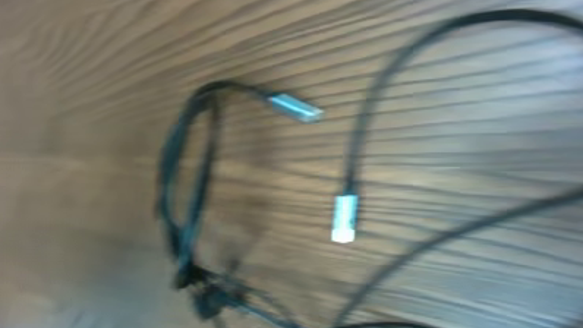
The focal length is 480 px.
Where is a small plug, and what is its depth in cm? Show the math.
Pixel: (346, 201)
Edges: (343, 242), (345, 195)
Size in the image = √((345 - 343)² + (242 - 195)²) = 47 px
Actual size ≈ 2.9 cm
Depth = focal length · actual size / size in the image = 480 · 2.9 / 47 = 29.6 cm
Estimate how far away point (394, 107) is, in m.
0.259
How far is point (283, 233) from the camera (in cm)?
32.0
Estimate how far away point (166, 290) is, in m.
0.405
